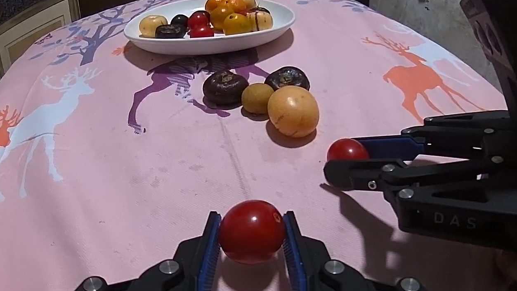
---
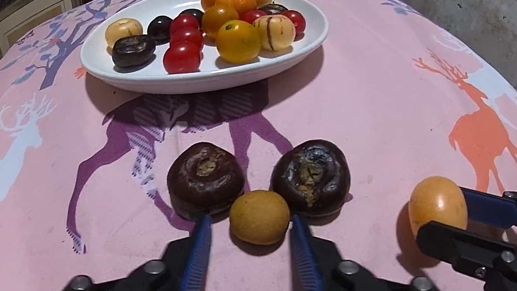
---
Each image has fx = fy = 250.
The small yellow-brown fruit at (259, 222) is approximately 2.9 cm in width.
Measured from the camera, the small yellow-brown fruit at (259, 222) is 11.2 cm away.
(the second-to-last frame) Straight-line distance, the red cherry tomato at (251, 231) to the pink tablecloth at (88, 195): 13.2 cm.
